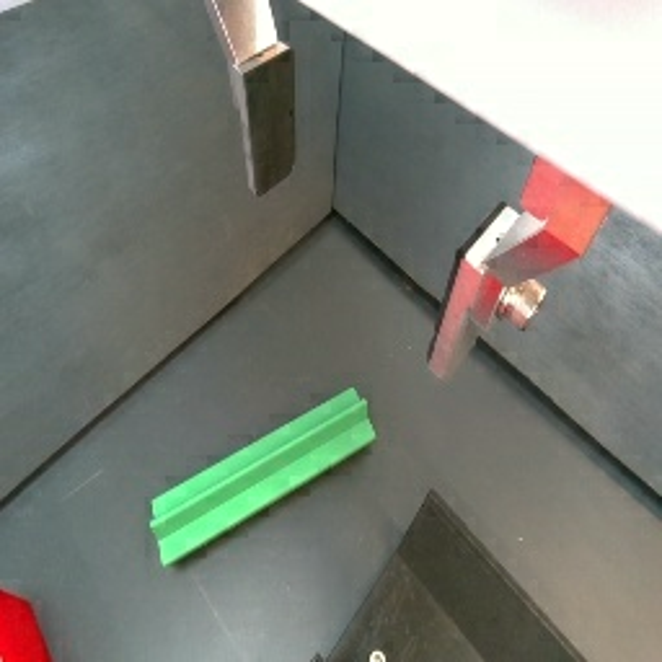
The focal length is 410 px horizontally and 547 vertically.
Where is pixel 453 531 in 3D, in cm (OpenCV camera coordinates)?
(7.8, 8.9, 24.2)

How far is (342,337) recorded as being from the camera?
34.9 cm

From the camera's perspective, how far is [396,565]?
0.26 meters

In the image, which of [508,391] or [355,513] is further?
[508,391]

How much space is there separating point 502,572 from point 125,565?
0.779ft

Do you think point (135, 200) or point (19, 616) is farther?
point (135, 200)

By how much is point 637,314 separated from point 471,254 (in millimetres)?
253

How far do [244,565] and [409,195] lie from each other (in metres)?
0.27

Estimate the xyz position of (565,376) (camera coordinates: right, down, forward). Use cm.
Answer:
(18.4, 2.4, 30.5)

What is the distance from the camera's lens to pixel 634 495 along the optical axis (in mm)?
286

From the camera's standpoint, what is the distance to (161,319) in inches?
12.90

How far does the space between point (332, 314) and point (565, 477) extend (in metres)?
0.20

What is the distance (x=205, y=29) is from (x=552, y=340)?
336 mm

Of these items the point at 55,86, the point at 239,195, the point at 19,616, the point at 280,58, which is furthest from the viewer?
the point at 239,195

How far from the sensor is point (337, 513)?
0.924 feet

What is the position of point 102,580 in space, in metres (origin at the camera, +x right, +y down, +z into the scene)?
(-0.145, 0.121, 0.262)

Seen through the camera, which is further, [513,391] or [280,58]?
[513,391]

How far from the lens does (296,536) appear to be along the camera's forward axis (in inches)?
10.80

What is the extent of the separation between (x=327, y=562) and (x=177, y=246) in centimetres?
21.6

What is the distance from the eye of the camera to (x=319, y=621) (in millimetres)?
251

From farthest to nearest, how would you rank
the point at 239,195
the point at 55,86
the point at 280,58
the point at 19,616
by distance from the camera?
the point at 239,195 > the point at 55,86 > the point at 19,616 > the point at 280,58

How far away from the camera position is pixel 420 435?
1.010 feet

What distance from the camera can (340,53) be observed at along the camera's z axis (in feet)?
1.32
